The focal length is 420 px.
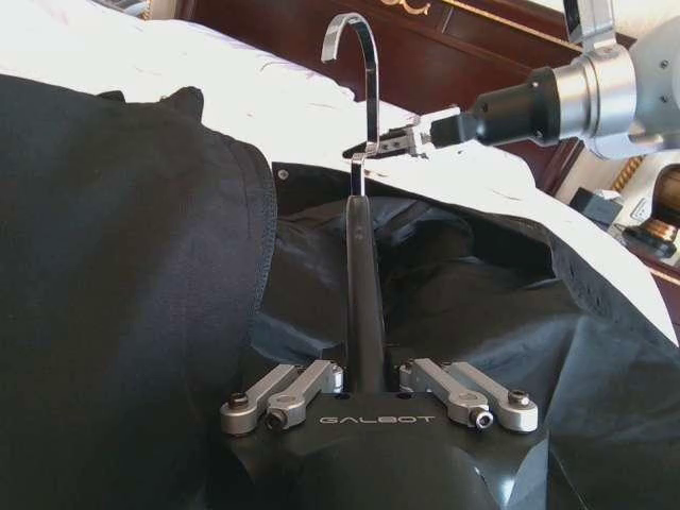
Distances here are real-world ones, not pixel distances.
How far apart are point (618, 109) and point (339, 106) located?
31.12 inches

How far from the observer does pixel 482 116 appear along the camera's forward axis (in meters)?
0.373

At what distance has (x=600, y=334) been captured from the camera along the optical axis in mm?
324

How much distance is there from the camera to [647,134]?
13.97 inches

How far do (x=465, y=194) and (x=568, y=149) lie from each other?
43.48 inches

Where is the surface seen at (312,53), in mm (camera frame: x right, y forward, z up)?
(-131, 1867, 925)

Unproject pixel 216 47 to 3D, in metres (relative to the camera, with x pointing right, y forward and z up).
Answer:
(-0.474, 1.566, 0.801)

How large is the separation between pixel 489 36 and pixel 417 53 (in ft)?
0.944

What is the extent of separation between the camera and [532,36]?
159.9 cm

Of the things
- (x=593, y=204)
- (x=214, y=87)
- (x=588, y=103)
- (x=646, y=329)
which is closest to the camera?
(x=588, y=103)

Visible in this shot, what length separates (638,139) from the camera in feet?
1.185

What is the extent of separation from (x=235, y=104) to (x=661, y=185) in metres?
1.524

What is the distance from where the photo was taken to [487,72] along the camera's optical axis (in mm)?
1690

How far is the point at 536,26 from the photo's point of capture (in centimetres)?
158.5

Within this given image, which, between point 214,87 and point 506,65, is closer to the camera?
point 214,87

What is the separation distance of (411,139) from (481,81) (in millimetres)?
1567

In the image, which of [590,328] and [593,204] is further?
[593,204]

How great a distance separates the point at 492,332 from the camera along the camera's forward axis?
29.9cm

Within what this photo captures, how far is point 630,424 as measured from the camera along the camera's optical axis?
0.284m

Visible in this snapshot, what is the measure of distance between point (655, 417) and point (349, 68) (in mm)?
1834

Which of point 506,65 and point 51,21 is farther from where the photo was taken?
point 506,65

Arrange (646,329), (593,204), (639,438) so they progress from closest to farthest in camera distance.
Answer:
(639,438) < (646,329) < (593,204)

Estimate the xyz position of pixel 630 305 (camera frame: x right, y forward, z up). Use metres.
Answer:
(0.319, 0.460, -0.050)
